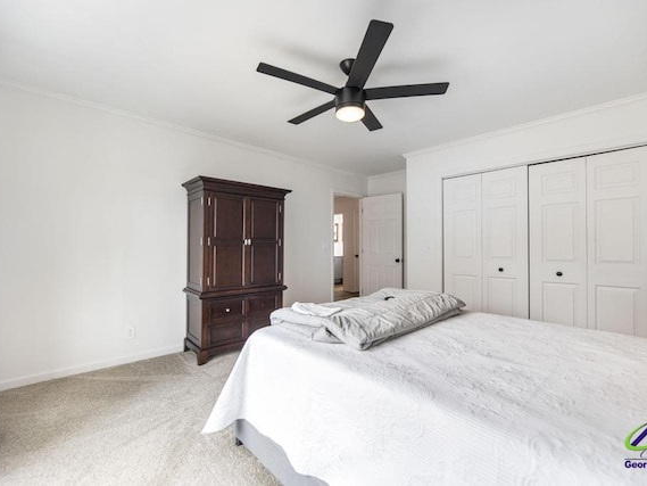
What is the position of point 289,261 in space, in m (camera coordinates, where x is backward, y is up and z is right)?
(-4.27, -0.26, -0.47)

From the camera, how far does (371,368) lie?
1.18m

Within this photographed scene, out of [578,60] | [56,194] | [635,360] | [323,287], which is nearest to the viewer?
[635,360]

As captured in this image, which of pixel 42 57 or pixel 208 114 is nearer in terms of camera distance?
pixel 42 57

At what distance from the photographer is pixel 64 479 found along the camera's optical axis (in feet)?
4.98

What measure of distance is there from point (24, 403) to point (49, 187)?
5.50 ft

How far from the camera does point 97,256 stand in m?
2.84

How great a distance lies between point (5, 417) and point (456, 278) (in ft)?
13.7

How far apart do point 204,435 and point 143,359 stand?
1.56 meters

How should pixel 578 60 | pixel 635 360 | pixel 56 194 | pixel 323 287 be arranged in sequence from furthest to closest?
pixel 323 287 > pixel 56 194 > pixel 578 60 > pixel 635 360

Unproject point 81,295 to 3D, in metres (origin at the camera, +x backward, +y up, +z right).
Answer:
(-2.75, -0.47, -2.15)

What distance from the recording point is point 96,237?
9.28ft

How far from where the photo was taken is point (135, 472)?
5.13ft

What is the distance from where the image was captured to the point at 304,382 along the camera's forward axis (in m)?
1.29

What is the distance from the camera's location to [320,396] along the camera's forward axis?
1.21 meters

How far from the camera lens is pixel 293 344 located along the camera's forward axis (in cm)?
147

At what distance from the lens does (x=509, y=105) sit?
8.98ft

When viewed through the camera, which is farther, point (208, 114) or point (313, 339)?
point (208, 114)

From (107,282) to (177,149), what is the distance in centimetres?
151

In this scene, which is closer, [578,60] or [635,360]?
[635,360]

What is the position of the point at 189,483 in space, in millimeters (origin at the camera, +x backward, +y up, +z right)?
(-1493, -1168, -650)

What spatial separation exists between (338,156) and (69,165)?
9.61ft

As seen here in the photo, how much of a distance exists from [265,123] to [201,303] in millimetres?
1915
